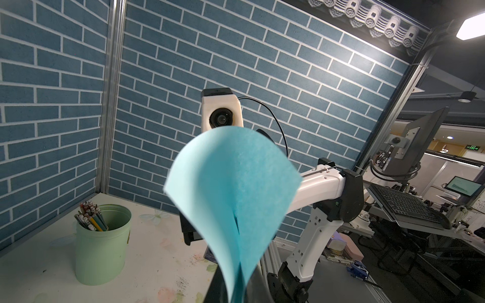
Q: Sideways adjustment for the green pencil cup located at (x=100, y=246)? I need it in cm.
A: 31.0 centimetres left
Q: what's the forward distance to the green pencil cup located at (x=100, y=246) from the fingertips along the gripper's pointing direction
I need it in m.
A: 0.199 metres
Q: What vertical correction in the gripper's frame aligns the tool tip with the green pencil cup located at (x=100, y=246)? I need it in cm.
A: 24.4 centimetres down
